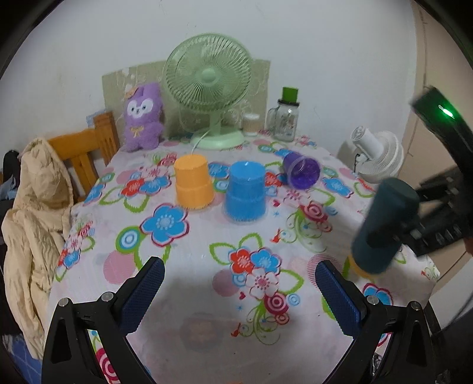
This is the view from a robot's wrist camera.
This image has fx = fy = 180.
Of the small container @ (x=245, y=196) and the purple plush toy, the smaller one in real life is the small container.
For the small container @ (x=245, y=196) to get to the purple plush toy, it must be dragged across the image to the left.
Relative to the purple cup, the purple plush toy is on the left in the image.
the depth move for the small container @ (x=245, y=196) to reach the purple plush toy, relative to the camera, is farther
